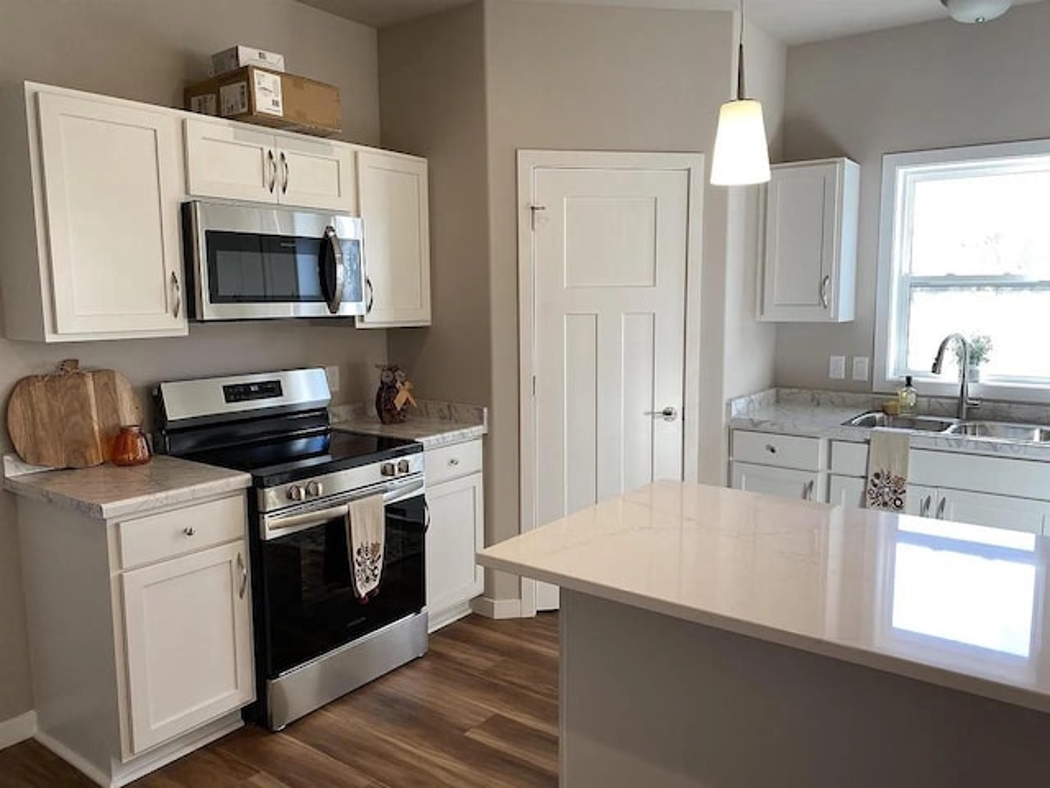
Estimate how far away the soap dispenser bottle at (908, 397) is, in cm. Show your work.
Opposite edges: (907, 375), (907, 414)
Physical size ~ 19.0 cm
Size in pixels = 414 - 375 = 39 px
Focal length ~ 800 px
Distance from the camera = focal length * physical size / size in pixels = 800 * 19.0 / 39 = 389.7 cm
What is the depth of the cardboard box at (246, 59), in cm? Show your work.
Opposite edges: (210, 61), (284, 57)
Physical size ~ 27.0 cm
Size in pixels = sqrt((284 - 210)**2 + (61 - 57)**2) = 74 px
Distance from the camera = focal length * physical size / size in pixels = 800 * 27.0 / 74 = 291.9 cm
